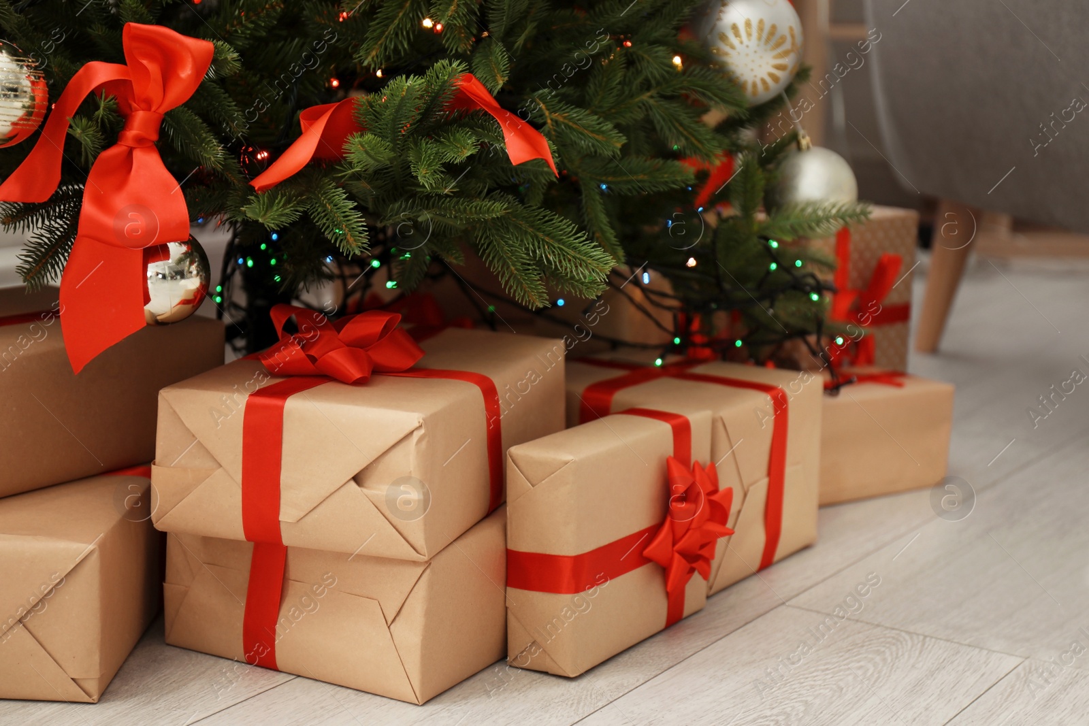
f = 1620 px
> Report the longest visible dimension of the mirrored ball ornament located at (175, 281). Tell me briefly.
That's around 2.4 inches.
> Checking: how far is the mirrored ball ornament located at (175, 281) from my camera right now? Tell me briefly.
It's 40.8 inches away.
